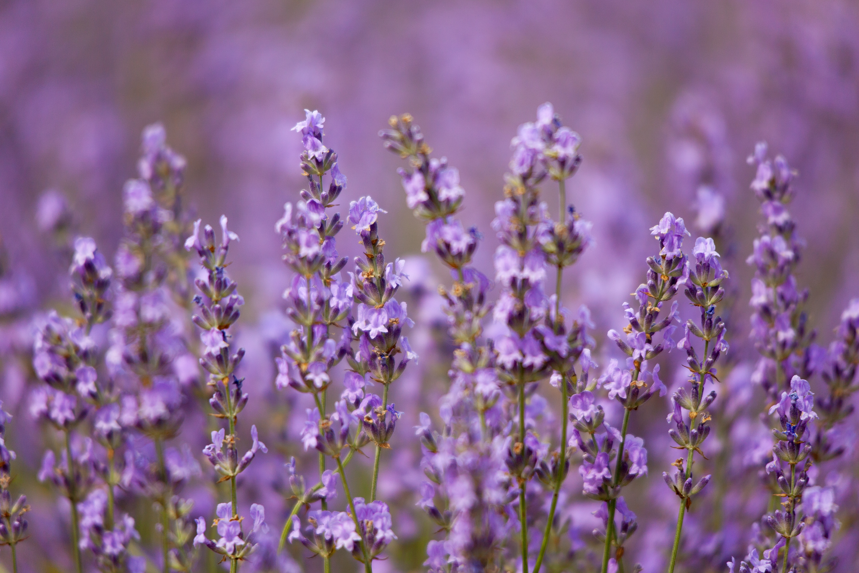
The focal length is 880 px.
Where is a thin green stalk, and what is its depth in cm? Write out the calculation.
Position in the image: (379, 448)
Endpoints: (371, 501), (387, 384)
Size in the image = √((387 − 371)² + (501 − 384)²) = 118 px
Physical size ≈ 3.0 cm
Depth = focal length × physical size ÷ size in the image = 880 × 3.0 ÷ 118 = 22.4 cm
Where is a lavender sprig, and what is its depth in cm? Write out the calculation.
Position in the image: (316, 295)
Endpoints: (316, 113), (326, 567)
Size in the image = √((326 − 316)² + (567 − 113)²) = 454 px
Physical size ≈ 11.6 cm
Depth = focal length × physical size ÷ size in the image = 880 × 11.6 ÷ 454 = 22.5 cm
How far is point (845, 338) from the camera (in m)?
0.257
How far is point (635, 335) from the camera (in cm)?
22.3
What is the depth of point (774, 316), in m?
0.261
